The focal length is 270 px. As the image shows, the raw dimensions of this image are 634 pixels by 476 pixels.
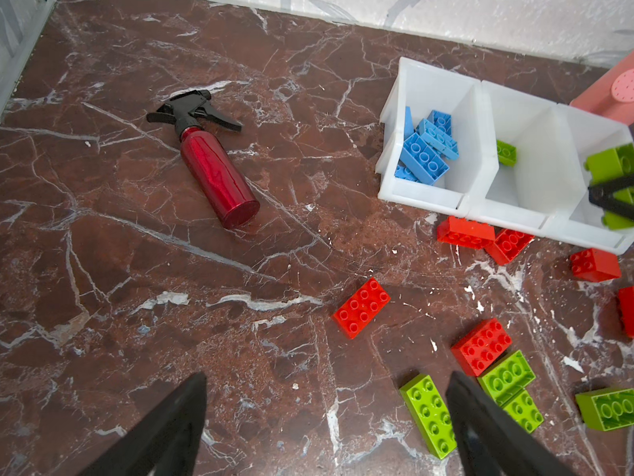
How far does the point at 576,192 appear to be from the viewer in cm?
32.4

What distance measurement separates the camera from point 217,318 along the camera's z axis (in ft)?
0.95

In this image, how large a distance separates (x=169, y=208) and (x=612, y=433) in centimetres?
58.3

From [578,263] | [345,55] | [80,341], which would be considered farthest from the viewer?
[345,55]

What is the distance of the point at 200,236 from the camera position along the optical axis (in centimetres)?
31.8

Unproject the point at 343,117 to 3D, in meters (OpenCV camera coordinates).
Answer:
(0.041, -0.174, 0.411)

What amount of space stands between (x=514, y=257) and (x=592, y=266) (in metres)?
0.12

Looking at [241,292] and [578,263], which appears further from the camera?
[578,263]

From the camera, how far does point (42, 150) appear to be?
0.33 meters

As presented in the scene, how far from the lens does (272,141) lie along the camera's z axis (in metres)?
0.38

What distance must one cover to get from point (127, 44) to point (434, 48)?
0.52 metres

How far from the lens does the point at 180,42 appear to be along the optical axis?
416 millimetres

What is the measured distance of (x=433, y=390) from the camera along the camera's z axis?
0.906 feet

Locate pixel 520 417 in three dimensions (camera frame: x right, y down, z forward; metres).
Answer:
(0.219, 0.179, 0.279)

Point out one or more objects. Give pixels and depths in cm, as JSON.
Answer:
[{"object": "green lego", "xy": [429, 411], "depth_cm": 26.8}]

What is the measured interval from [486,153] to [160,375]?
0.43 meters

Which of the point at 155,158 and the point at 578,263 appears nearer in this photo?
the point at 155,158

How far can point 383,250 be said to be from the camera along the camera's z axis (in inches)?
13.56
